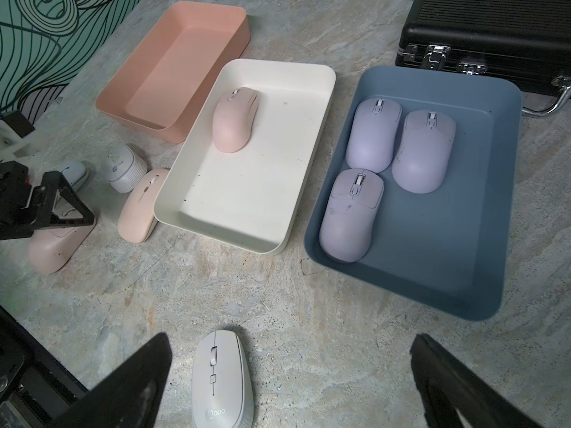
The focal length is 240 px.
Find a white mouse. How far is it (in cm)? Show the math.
Position in the image: (221, 378)
Endpoints: (191, 378), (250, 378)
Apparent size = 250 - 191 = 59 px
Physical size ≈ 6.1 cm
Depth = focal length × physical size / apparent size = 240 × 6.1 / 59 = 24.8 cm
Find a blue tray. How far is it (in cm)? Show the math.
Position in the image: (439, 241)
Endpoints: (399, 295), (427, 70)
Apparent size = √((427 - 399)² + (295 - 70)²) = 227 px
Physical size ≈ 27.1 cm
Depth = focal length × physical size / apparent size = 240 × 27.1 / 227 = 28.7 cm
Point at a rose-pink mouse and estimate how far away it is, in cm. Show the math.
Position in the image: (233, 120)
Endpoints: (224, 153), (242, 87)
Apparent size = √((242 - 224)² + (153 - 87)²) = 68 px
Physical size ≈ 10.3 cm
Depth = focal length × physical size / apparent size = 240 × 10.3 / 68 = 36.4 cm
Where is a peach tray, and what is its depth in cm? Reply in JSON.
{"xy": [176, 74], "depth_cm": 47.3}
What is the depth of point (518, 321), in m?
0.237
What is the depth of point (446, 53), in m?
0.310
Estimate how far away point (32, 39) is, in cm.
51.1
